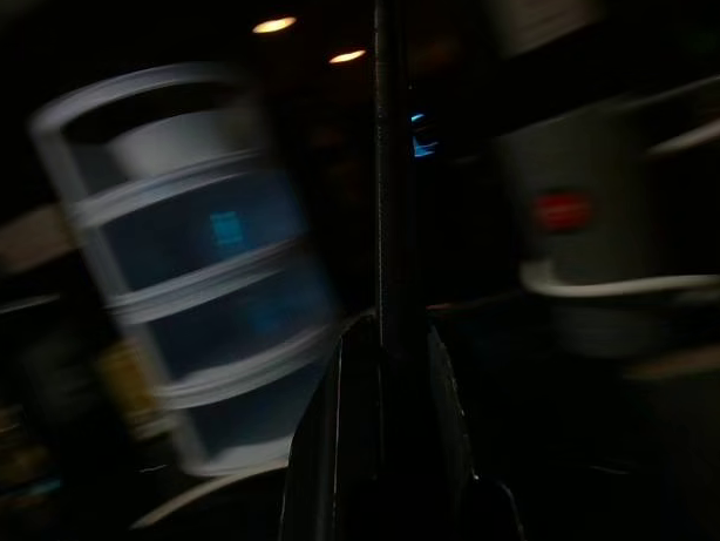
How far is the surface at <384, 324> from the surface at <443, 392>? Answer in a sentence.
A straight line from the surface at <384, 324> to the surface at <443, 392> would be 21 mm long.
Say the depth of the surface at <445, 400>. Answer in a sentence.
The estimated depth of the surface at <445, 400> from the camera is 75 mm.
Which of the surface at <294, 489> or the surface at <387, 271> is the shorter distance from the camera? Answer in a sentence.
In the depth comparison of the surface at <294, 489> and the surface at <387, 271>, the closer one is the surface at <294, 489>.
